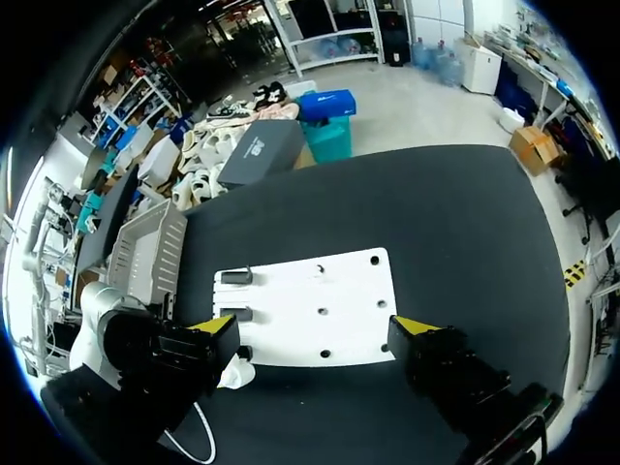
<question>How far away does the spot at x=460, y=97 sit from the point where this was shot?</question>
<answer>52.0 in</answer>
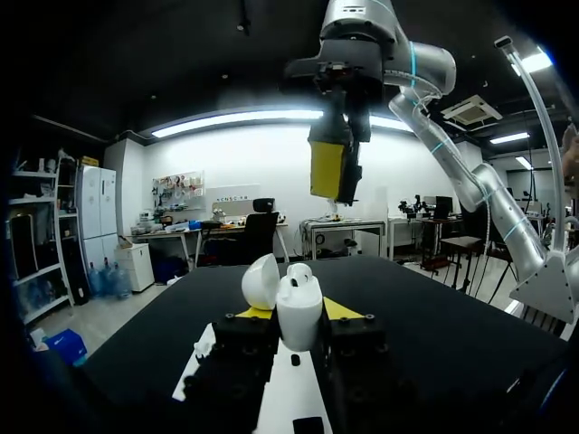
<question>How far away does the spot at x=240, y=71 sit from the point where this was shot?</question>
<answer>83.1 in</answer>
